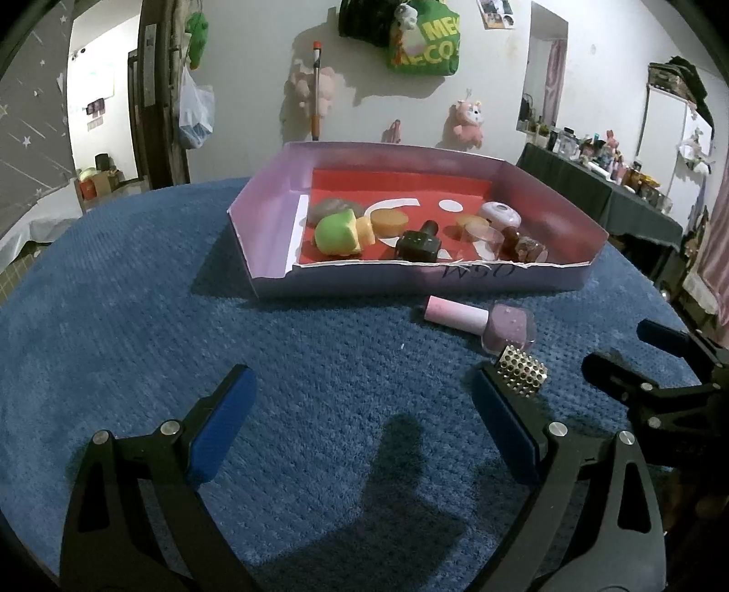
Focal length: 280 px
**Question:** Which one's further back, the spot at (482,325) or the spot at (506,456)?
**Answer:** The spot at (482,325).

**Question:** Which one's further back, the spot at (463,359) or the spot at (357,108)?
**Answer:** The spot at (357,108).

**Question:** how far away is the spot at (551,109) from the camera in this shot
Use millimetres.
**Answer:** 1107 millimeters.

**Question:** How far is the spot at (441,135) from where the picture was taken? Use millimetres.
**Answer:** 1234 millimeters.

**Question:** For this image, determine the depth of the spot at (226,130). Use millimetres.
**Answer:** 1097 millimeters.

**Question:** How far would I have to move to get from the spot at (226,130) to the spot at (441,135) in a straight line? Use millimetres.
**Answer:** 1075 millimeters.

